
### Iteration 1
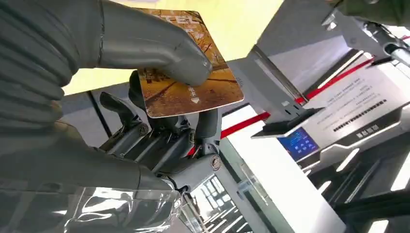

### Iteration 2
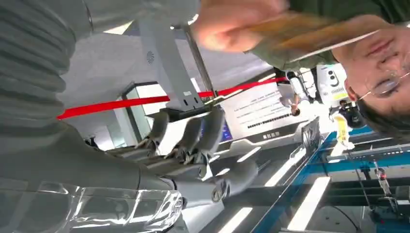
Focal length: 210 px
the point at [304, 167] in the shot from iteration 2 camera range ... 404 centimeters
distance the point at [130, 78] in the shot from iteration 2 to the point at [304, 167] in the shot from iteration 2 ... 359 centimeters
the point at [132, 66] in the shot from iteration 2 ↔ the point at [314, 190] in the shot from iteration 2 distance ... 329 centimeters
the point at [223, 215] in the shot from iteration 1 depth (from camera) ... 421 centimeters
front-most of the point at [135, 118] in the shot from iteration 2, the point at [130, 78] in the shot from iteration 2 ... the point at [130, 78] in the shot from iteration 2
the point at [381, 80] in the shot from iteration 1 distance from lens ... 573 centimeters
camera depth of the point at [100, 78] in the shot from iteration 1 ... 43 centimeters
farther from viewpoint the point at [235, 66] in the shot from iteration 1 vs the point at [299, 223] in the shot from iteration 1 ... the point at [299, 223] in the shot from iteration 1
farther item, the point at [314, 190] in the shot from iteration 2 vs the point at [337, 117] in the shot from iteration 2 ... the point at [314, 190] in the shot from iteration 2
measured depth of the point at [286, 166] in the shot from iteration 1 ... 371 centimeters
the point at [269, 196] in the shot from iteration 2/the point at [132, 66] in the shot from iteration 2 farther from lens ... the point at [269, 196] in the shot from iteration 2
